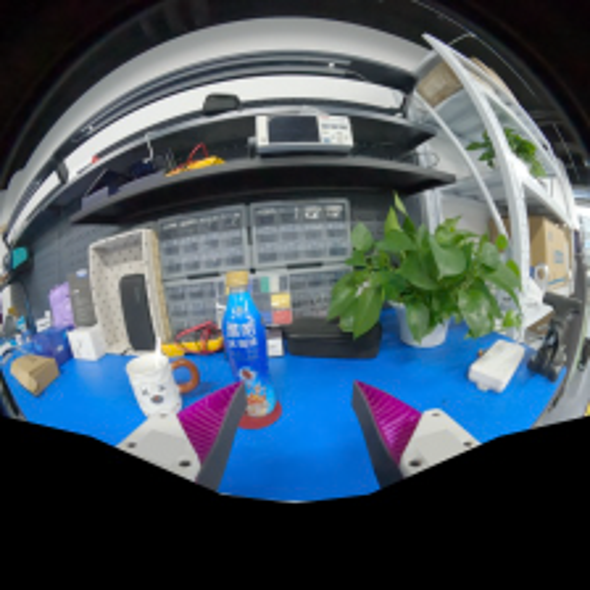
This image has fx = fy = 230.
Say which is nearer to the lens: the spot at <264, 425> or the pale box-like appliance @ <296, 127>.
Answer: the spot at <264, 425>
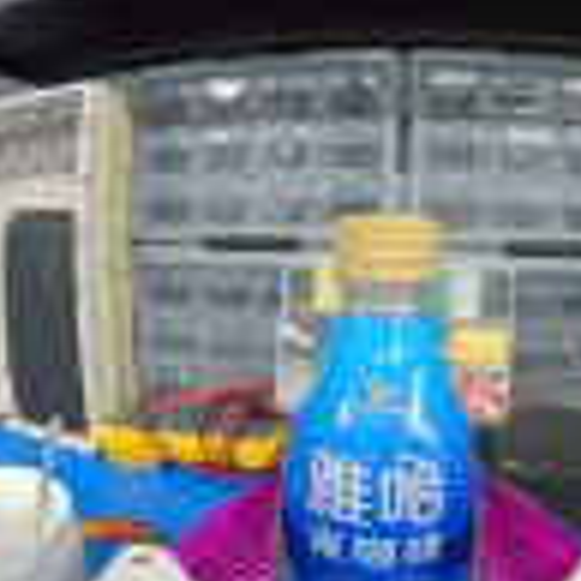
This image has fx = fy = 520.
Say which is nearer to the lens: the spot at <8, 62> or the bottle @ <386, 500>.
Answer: the bottle @ <386, 500>
